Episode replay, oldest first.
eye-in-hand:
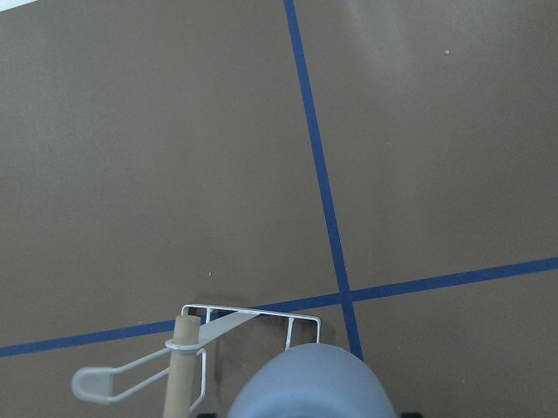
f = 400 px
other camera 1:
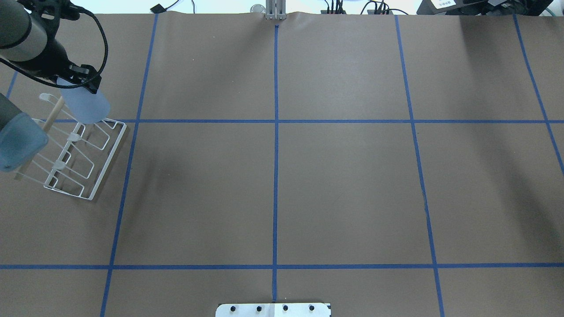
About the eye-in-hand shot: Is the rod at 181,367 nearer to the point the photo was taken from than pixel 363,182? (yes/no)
Yes
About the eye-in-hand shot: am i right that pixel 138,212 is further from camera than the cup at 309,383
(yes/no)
Yes
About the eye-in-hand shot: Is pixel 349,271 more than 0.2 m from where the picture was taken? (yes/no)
Yes
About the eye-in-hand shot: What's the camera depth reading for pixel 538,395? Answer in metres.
About 0.34 m
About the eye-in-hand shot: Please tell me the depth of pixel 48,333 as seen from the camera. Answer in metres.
About 0.42 m
